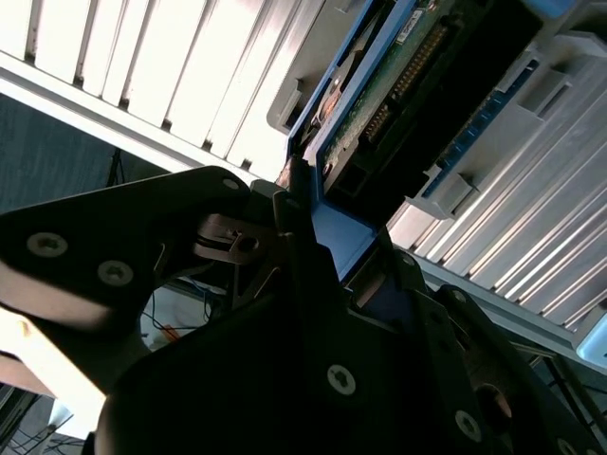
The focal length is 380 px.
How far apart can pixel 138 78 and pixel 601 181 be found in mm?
443

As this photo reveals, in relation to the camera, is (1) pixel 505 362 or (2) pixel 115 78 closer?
(1) pixel 505 362

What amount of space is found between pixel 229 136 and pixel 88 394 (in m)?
0.303

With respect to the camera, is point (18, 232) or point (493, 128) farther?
point (493, 128)

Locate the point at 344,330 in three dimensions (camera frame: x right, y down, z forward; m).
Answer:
(0.009, 0.022, 0.077)

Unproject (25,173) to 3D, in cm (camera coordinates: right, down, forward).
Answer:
(-90.8, -16.9, 121.6)

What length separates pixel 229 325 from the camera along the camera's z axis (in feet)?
0.242

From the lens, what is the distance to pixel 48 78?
31.7cm

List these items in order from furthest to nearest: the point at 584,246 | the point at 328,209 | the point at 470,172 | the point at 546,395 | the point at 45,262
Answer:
1. the point at 584,246
2. the point at 470,172
3. the point at 328,209
4. the point at 546,395
5. the point at 45,262

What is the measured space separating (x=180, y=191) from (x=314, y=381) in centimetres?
6.3

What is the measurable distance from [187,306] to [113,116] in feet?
3.627

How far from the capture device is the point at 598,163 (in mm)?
354

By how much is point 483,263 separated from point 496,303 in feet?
0.215

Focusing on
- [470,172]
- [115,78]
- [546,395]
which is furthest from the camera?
[470,172]

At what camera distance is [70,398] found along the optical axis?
6.8 cm

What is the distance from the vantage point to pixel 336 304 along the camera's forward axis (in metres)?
0.082

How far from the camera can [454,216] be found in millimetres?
352

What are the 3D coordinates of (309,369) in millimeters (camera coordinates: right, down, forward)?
(1, 25, 65)

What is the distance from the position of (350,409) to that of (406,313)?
40 mm

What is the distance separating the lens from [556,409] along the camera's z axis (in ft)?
0.285

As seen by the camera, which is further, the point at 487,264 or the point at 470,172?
the point at 487,264

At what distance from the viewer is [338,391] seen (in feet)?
0.208

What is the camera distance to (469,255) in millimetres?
411
